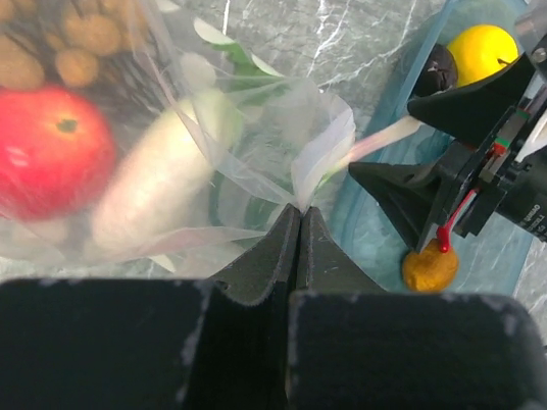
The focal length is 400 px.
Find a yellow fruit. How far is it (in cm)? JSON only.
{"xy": [430, 271], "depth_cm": 42.6}
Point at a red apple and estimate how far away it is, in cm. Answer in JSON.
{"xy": [55, 147], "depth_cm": 23.9}
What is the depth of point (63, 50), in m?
0.260
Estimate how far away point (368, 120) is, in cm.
42.1
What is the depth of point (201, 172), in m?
0.286
